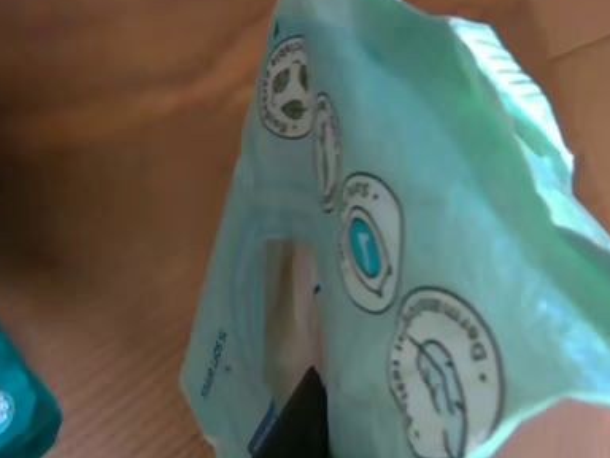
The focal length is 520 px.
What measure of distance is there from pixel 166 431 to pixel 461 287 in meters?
0.172

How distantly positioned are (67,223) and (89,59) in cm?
6.7

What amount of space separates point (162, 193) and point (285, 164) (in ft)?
0.448

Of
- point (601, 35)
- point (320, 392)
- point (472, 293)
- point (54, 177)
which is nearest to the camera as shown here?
point (472, 293)

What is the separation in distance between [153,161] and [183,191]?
0.018 metres

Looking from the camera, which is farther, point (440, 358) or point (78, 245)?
point (78, 245)

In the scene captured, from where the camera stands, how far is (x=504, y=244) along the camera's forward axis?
0.196ft

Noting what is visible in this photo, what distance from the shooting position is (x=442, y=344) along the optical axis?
6.1cm

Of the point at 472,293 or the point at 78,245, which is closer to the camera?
the point at 472,293

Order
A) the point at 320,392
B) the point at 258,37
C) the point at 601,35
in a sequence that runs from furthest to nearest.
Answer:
1. the point at 601,35
2. the point at 258,37
3. the point at 320,392

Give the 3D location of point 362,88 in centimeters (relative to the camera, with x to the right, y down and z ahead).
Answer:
(0.9, -2.1, 7.4)

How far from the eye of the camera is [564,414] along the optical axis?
0.443 m

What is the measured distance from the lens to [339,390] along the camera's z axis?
0.073 meters

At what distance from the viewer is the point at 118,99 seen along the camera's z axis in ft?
0.698

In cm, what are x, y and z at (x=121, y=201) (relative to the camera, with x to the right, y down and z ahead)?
(-7.1, -1.1, 20.6)

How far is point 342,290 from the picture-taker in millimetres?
75

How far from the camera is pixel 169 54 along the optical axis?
233 millimetres

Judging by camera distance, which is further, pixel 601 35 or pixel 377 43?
pixel 601 35

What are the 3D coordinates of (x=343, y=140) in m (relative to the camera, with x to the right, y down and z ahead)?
(0.006, -0.013, 0.075)

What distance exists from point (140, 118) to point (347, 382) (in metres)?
0.177

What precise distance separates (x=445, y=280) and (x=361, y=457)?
2.7 centimetres

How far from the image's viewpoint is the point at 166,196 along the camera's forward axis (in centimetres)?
22.0

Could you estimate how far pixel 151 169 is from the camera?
0.714 ft
